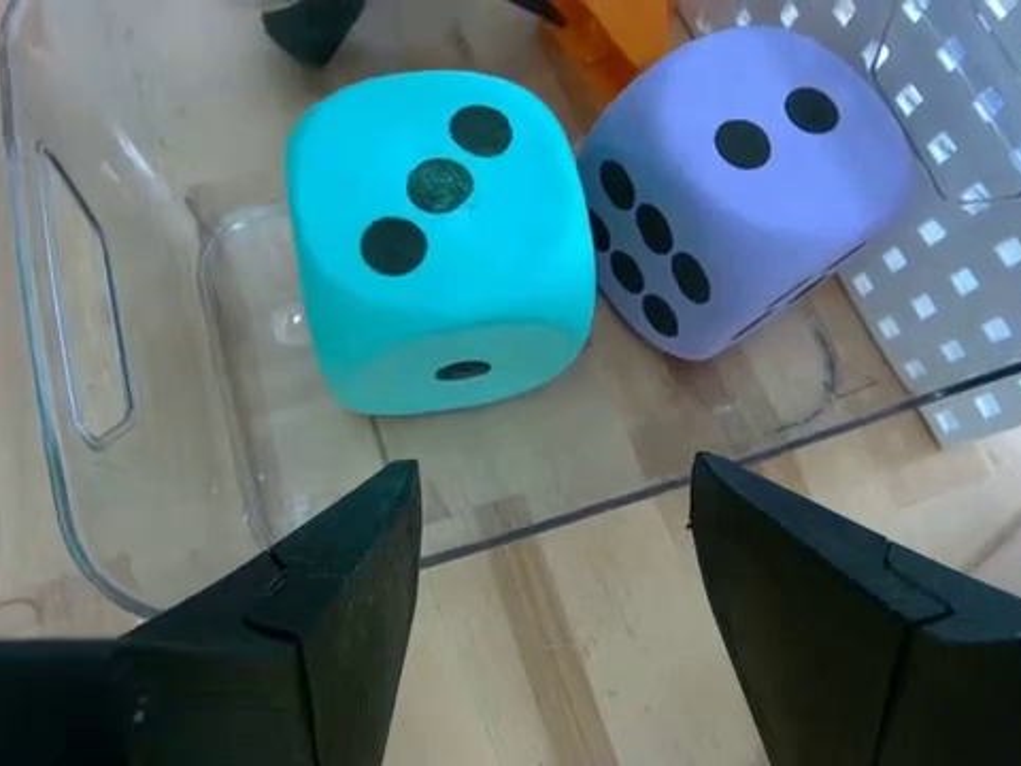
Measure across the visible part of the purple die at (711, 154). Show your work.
Real size ≈ 7.9 cm
Opposite edges: (649, 71), (810, 286)
Apparent size = √((810 − 649)² + (286 − 71)²) = 269 px
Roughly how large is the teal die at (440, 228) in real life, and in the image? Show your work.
Real size ≈ 10.0 cm
Opposite edges: (419, 73), (465, 404)
Apparent size = √((465 − 419)² + (404 − 73)²) = 334 px
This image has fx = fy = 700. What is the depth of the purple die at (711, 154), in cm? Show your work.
Distance = focal length × real size ÷ apparent size = 700 × 7.9 ÷ 269 = 20.6 cm
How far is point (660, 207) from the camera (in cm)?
20.5
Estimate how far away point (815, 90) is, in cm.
21.1
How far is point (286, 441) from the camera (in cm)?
24.3
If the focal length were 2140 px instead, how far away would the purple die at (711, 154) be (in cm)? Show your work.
Distance = focal length × real size ÷ apparent size = 2140 × 7.9 ÷ 269 = 62.8 cm
